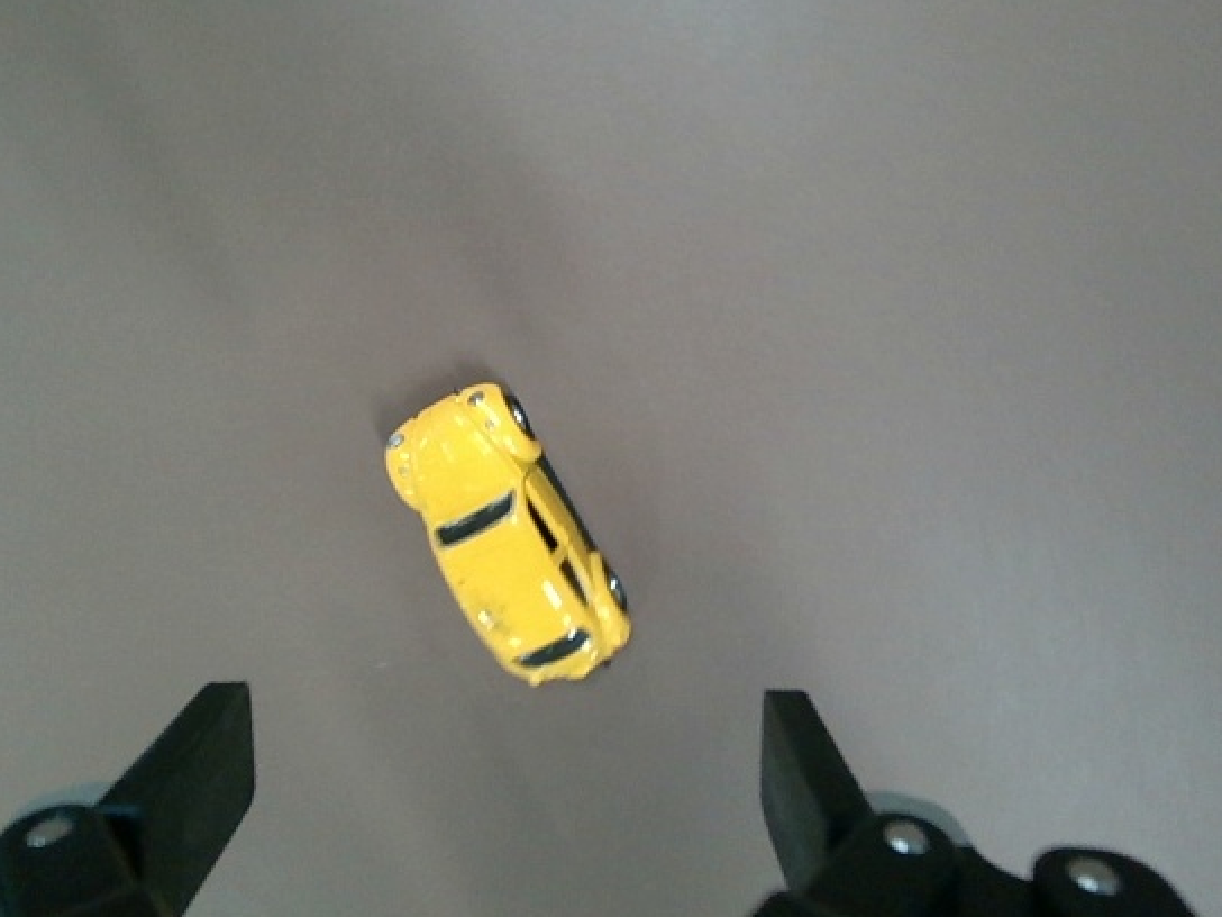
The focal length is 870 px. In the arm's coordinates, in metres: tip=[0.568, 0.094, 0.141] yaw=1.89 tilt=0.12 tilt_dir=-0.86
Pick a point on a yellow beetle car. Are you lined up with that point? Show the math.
Yellow beetle car: at (524, 567)
Spot straight below the gripper: (579, 501)
Offset right in the picture ≈ -0.015 m
Offset up in the picture ≈ -0.012 m
Picture right, in the arm's axes = (cos(yaw), sin(yaw)) = (cos(1.89), sin(1.89)) = (-0.314, 0.949)
Picture up, in the arm's axes = (-sin(yaw), cos(yaw)) = (-0.949, -0.314)
Move = offset right × picture right + offset up × picture up = -0.015 × (-0.314, 0.949) + (-0.012) × (-0.949, -0.314) = (0.016, -0.010) m
New position = tip + move = (0.568, 0.094) + (0.016, -0.010) = (0.584, 0.084) m
Length of the move = √(0.016² + (-0.010)²) = 0.019 m
Lined up (within 0.02 m)? 0.019 < 0.02, so yes
